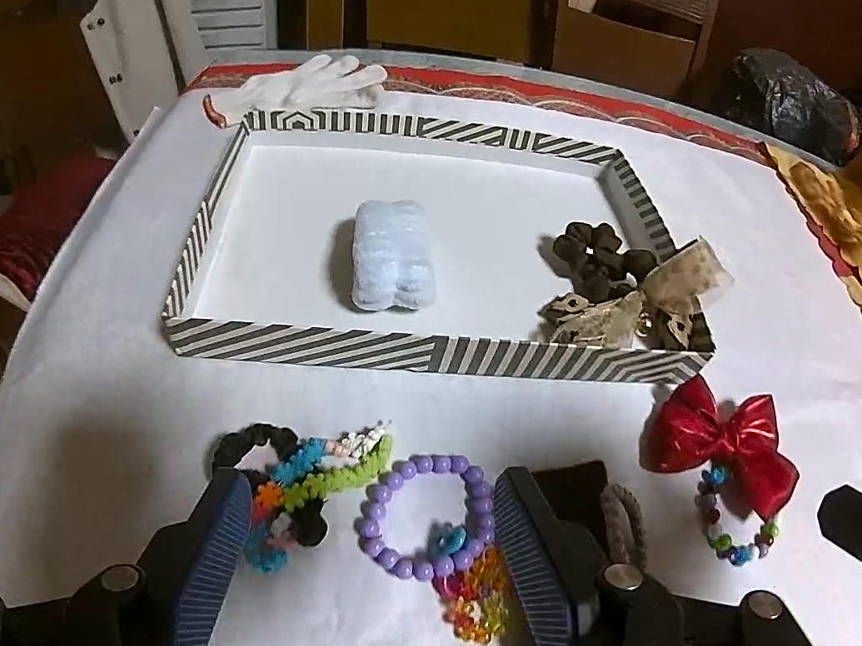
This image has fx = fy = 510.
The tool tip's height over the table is 4.6 inches.
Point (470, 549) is 0.7 inches above the table.
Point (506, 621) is 0.0 inches above the table.
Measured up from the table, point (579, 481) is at 1.0 inches.
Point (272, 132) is 0.6 inches above the table.
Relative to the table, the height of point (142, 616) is 6.3 inches.
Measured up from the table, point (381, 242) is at 1.7 inches.
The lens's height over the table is 9.6 inches.
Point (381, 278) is 1.4 inches above the table.
